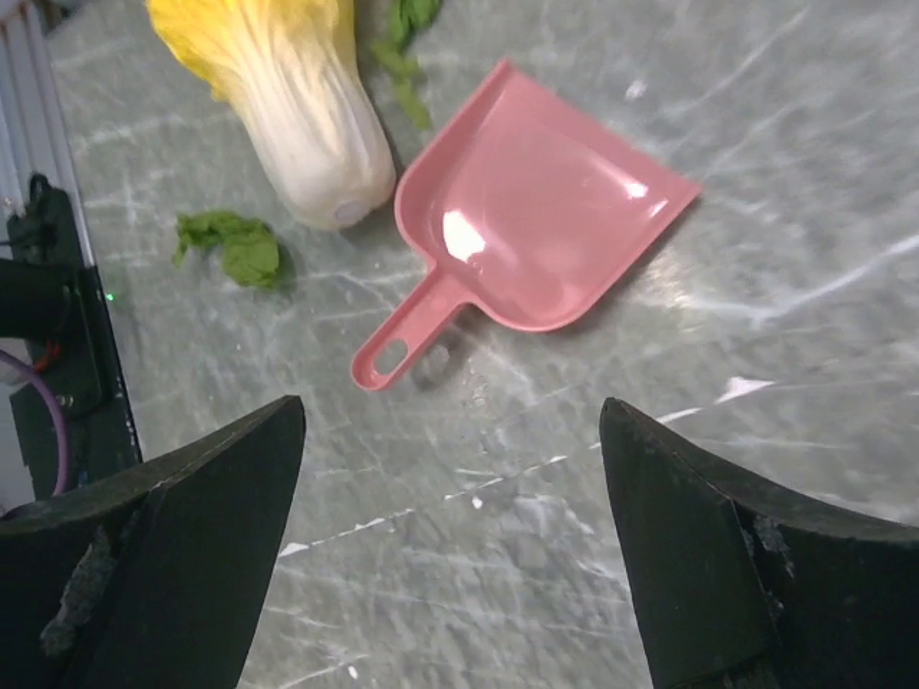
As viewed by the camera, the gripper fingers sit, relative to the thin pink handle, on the right.
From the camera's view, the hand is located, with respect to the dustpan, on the left.
